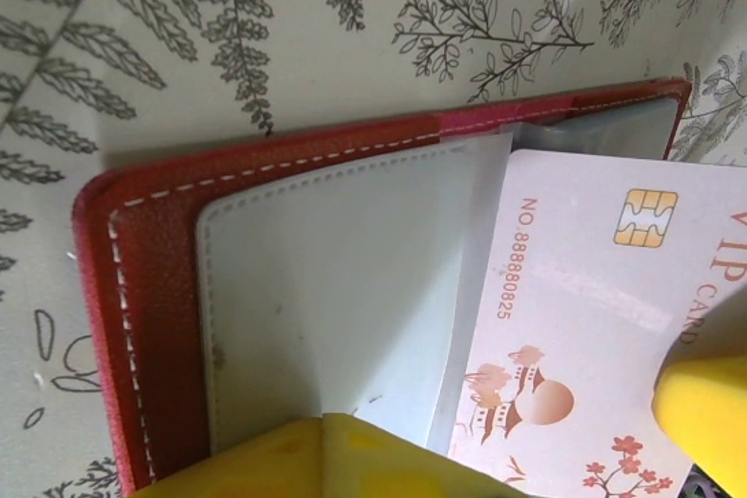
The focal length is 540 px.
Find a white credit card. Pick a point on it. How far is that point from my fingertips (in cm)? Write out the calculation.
Where the fingertips would meet: at (323, 443), depth ≈ 9.4 cm
White credit card: at (617, 253), depth ≈ 10.3 cm
Forward = object depth - fingertip depth = 10.3 - 9.4 = 0.9 cm
Right of the fingertips ≈ 5.7 cm
Down from the fingertips ≈ -3.3 cm
Total distance = √(forward² + right² + down²) = √(0.9² + 5.7² + (-3.3)²) = 6.6 cm
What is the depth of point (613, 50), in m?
0.12
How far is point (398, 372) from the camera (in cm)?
10.2
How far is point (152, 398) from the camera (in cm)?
6.8
